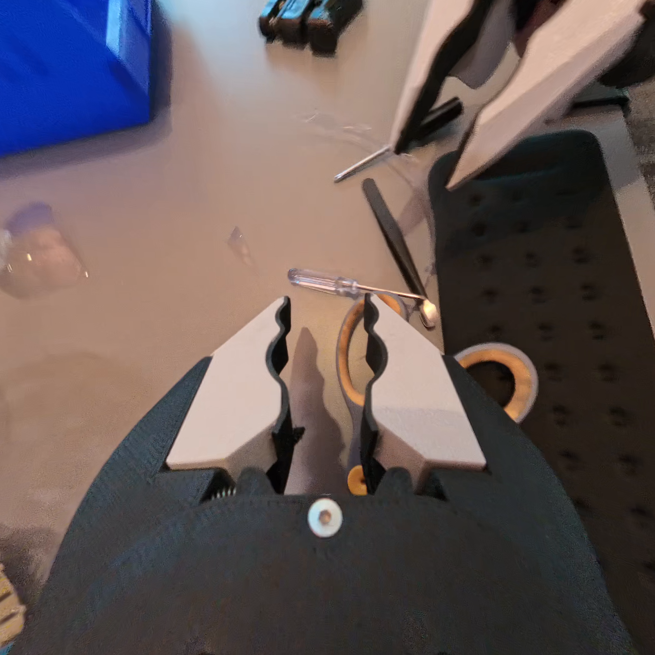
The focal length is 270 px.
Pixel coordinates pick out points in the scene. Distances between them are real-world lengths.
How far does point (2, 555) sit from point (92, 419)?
0.093 meters

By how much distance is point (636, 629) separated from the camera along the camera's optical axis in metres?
0.116

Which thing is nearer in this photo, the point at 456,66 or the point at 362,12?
the point at 456,66

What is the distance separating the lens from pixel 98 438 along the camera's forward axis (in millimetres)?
185

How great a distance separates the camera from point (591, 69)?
0.302 feet

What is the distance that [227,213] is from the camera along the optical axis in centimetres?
21.7

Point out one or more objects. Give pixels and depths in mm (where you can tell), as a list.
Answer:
- small clear-handled screwdriver (340, 284)
- grey table (198, 198): 223 mm
- black tweezers (393, 234): 188 mm
- blue bin (71, 67): 196 mm
- black dimpled mat (553, 319): 150 mm

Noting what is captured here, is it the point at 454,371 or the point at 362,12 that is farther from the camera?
the point at 362,12

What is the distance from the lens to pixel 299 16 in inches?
9.13

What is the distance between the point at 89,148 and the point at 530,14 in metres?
0.333

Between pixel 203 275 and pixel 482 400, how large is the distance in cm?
19.7

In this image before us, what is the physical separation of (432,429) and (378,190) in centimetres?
18.5

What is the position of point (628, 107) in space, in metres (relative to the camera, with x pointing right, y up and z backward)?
(0.229, 0.168, -0.209)

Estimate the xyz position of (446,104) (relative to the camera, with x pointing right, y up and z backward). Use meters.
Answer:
(0.087, 0.162, -0.200)

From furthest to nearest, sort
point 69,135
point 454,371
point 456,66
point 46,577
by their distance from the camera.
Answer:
point 69,135 > point 46,577 > point 456,66 > point 454,371

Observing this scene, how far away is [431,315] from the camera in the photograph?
0.168 m

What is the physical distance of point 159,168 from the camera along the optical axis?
234 millimetres

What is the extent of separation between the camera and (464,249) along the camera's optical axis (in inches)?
6.73
